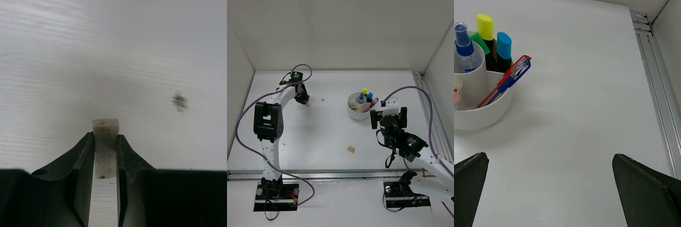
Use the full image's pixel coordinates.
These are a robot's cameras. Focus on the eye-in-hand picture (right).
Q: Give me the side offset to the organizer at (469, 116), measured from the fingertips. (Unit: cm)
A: 11.2 centimeters to the left, approximately.
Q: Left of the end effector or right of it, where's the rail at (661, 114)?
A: It's right for the rail at (661, 114).
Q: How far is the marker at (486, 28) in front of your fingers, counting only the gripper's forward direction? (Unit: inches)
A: 9.3 inches forward.
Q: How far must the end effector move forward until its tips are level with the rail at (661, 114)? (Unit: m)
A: 0.262 meters ahead.
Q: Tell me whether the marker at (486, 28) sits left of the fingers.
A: yes
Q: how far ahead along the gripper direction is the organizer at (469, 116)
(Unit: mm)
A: Still 127 millimeters.
